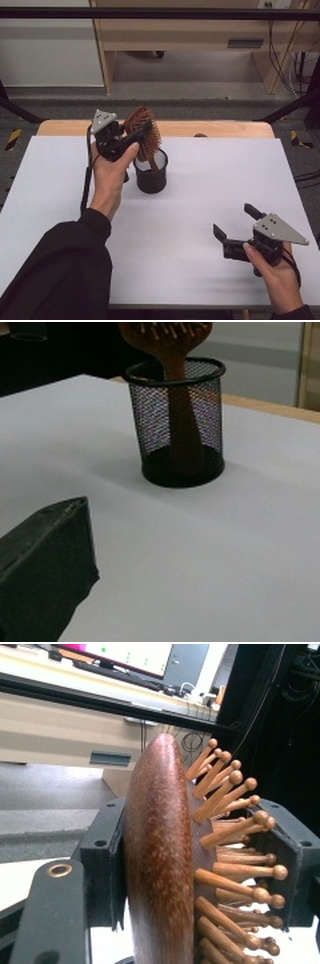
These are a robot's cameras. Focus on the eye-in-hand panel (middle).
Estimate depth: the brush near (167,343). Use m. Number only.
0.291
How far from the camera would you say the cup near (177,422) is (m)? Number only.
0.300
How far away does the surface at (221,332) sit from the point where this was shot (m)? Number only.
1.573
What's the 3D distance the cup near (177,422) to the brush near (167,343) (m)? Number only.
0.064
Range to the surface at (111,429) (m)? Number only.
0.465
how far away is the surface at (171,636) from the surface at (7,401)
Use m. Number only.
0.521
Estimate depth: the surface at (303,478). Use m. Number only.
0.314
